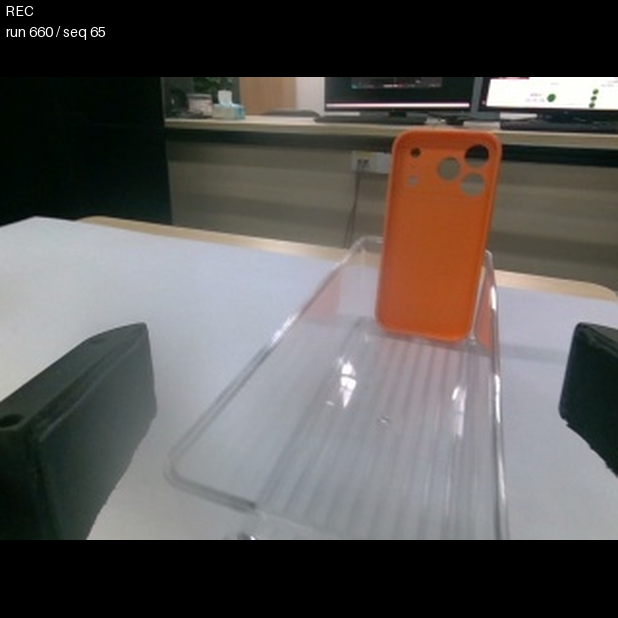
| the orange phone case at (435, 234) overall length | 15.4 cm. |
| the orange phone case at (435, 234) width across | 7.4 cm. |
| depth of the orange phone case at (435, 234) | 31.4 cm. |
